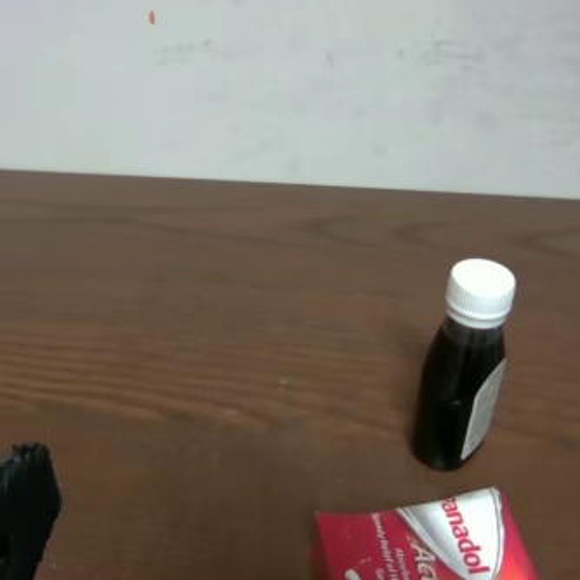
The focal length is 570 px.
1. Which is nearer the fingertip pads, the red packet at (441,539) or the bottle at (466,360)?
red packet
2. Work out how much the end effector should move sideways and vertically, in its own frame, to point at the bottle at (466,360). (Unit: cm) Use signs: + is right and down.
7.5, 8.5
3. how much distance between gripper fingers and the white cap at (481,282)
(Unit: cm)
18.1
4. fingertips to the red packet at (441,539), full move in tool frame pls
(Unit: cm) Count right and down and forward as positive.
5.4, 12.7, 8.6
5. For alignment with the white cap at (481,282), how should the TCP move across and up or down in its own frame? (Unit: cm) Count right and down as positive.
7.8, 4.6
